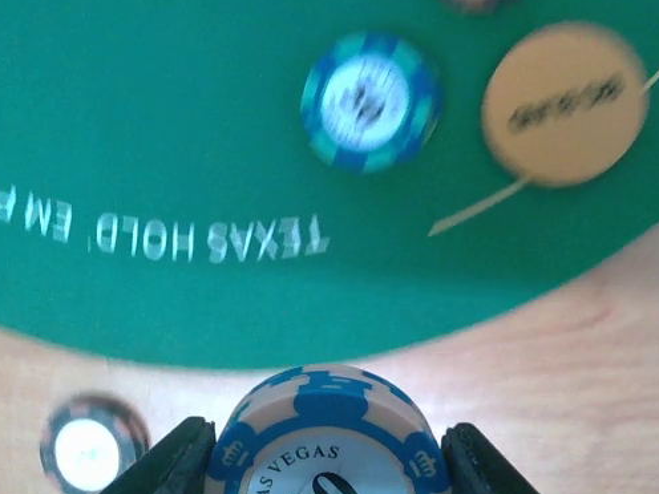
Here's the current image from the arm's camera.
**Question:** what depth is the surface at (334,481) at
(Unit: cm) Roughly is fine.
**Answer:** Roughly 8 cm.

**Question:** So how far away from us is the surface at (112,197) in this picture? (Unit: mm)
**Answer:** Maybe 192 mm.

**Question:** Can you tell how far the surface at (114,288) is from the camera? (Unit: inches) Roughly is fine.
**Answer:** Around 8 in.

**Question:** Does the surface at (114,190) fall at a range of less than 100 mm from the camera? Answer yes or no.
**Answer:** No

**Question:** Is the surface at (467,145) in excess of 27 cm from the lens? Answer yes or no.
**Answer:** No

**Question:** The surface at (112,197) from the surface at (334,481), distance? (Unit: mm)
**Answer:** I'd say 151 mm.

